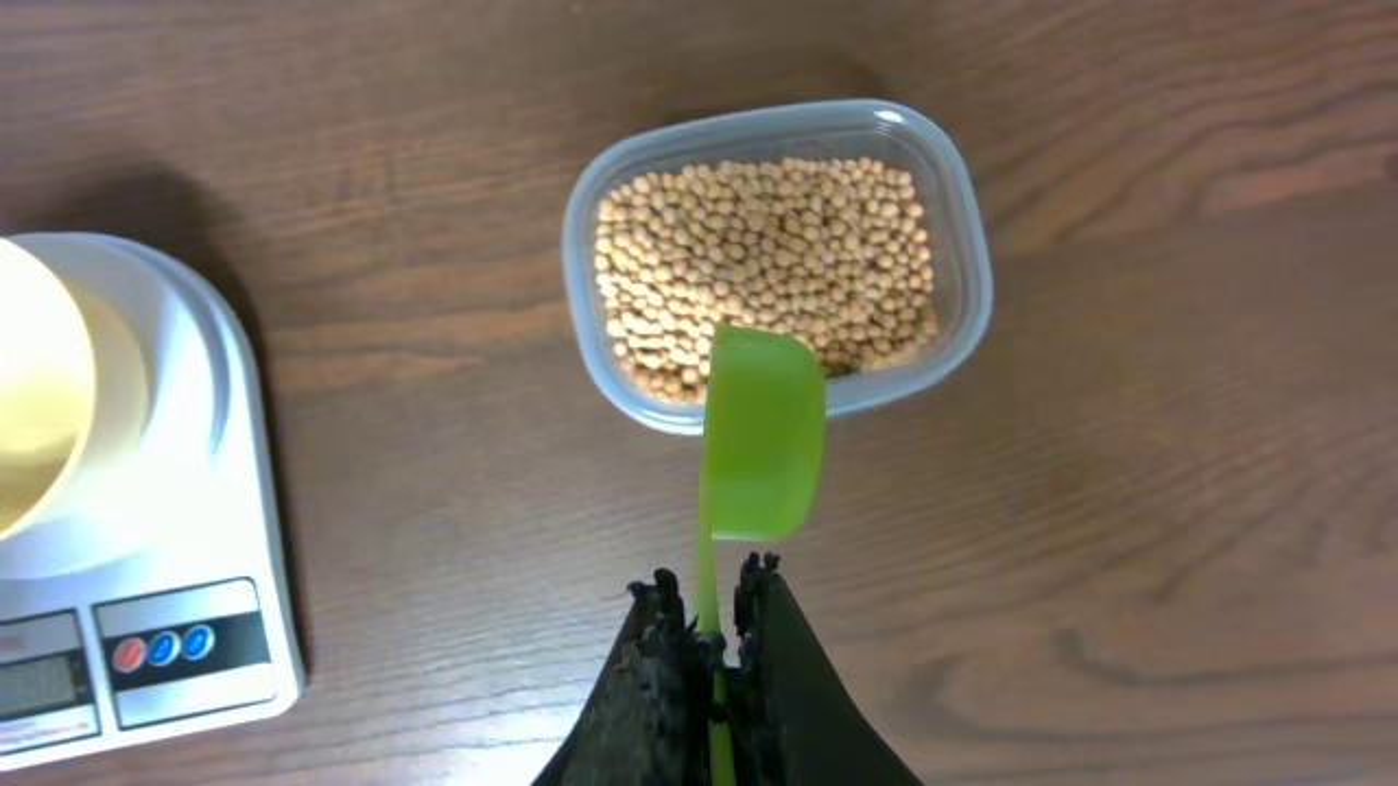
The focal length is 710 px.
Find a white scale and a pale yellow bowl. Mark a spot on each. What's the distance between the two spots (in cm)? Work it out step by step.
White scale: pixel (147, 636), depth ≈ 29.6 cm
Pale yellow bowl: pixel (84, 352), depth ≈ 24.4 cm
Difference across the image ≈ 11.9 cm
Depth difference = 29.6 − 24.4 = 5.2 cm
Distance = √(difference across the image² + depth difference²) = √(11.9² + 5.2²) = 13.0 cm
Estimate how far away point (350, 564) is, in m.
0.323
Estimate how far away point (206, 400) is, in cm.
29.3
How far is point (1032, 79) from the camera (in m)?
0.363
